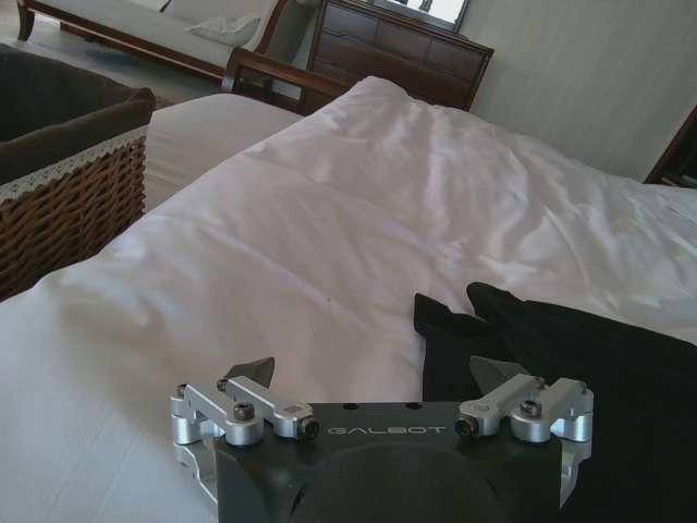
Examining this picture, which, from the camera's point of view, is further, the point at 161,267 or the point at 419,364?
the point at 419,364

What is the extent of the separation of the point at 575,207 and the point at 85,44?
377.1 cm

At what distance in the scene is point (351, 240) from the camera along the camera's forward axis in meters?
0.41

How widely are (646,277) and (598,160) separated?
324.1 cm

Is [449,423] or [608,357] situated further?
[608,357]

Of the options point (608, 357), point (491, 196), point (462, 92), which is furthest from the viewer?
point (462, 92)

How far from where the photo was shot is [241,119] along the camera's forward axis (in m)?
1.28

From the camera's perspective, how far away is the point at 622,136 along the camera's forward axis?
3.25m

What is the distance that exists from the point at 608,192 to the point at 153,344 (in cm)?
125.1

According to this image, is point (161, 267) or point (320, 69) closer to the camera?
point (161, 267)

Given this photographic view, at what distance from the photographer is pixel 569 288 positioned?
47.3 centimetres

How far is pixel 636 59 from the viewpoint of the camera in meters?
3.01

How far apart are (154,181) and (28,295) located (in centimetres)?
62.5

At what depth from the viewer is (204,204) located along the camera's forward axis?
34.7 cm

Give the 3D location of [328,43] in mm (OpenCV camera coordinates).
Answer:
(-148, -1487, 2830)

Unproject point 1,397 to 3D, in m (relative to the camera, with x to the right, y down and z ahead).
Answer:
(-0.136, 0.050, 0.166)

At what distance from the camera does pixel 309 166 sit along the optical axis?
53.3 centimetres

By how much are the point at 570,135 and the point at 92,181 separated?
11.798 ft

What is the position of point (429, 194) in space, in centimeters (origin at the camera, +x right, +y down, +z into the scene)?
(11.8, -10.9, 64.3)

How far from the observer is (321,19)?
9.085 feet

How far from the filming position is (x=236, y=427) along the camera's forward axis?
0.12 metres

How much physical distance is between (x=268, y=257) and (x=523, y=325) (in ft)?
0.70

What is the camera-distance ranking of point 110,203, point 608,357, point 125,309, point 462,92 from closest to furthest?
point 125,309
point 608,357
point 110,203
point 462,92
